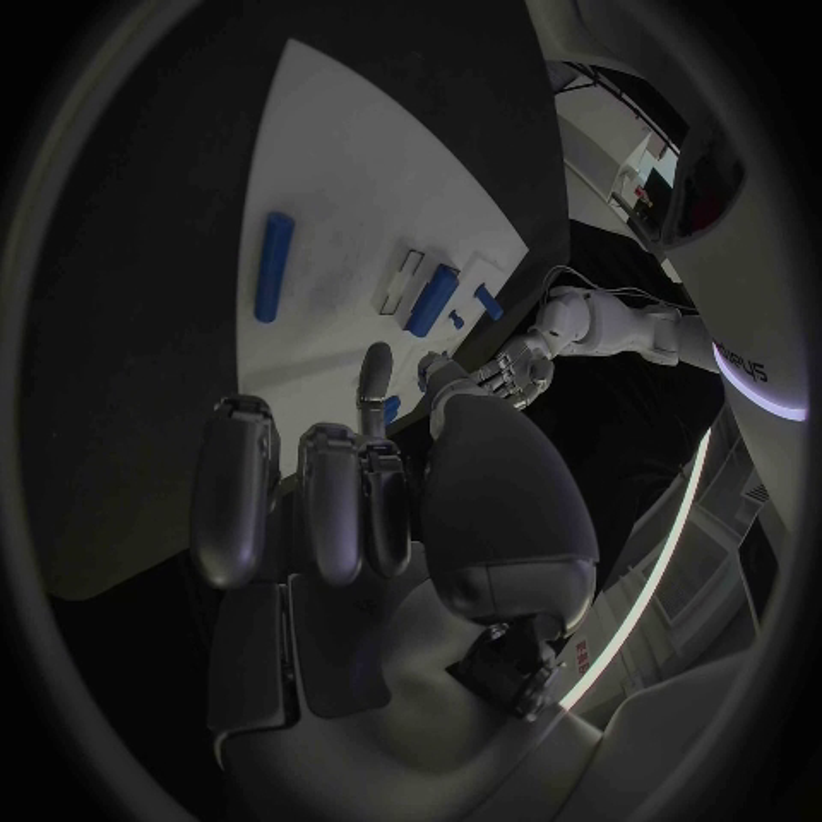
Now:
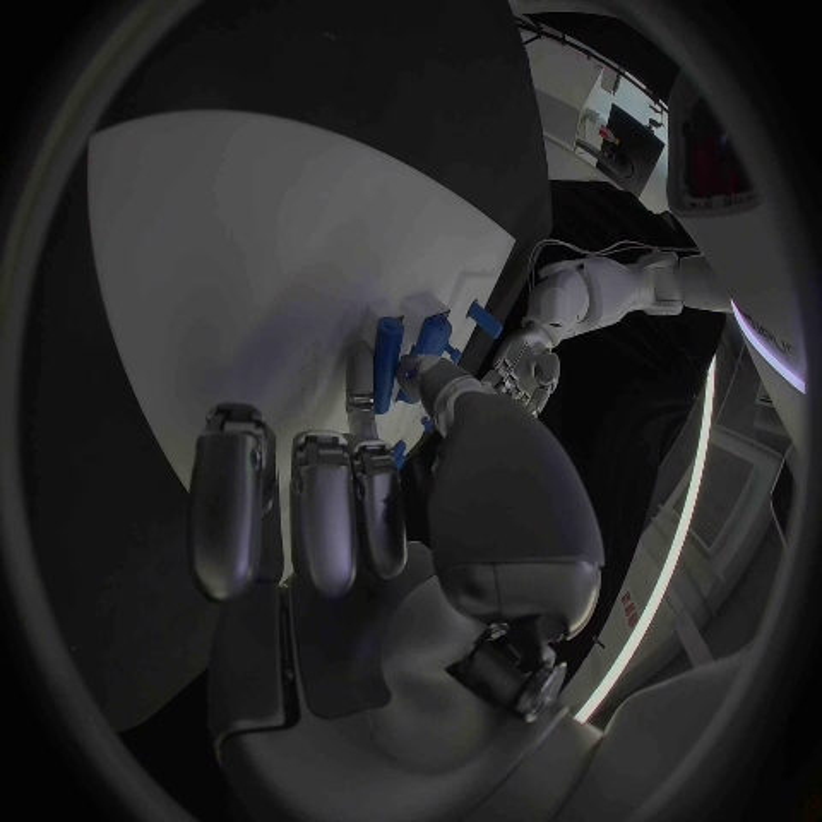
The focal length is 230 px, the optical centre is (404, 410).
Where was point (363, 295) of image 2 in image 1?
[399, 226]
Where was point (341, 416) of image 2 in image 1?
[358, 324]
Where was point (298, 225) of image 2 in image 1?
[373, 156]
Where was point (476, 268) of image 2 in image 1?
[489, 256]
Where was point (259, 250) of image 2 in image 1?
[348, 159]
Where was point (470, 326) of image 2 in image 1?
[477, 308]
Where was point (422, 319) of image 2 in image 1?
[436, 265]
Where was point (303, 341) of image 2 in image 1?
[353, 236]
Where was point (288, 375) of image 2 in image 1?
[335, 256]
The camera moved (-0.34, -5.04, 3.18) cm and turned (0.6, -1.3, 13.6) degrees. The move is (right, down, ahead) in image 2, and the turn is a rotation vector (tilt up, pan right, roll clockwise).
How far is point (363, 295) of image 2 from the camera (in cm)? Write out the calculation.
Same point in image 1: (399, 226)
Lens distortion: too large to triangulate
Depth ≈ 11.0 cm
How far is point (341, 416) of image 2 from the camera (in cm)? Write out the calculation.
Same point in image 1: (358, 324)
Lens distortion: too large to triangulate
Depth ≈ 16.0 cm
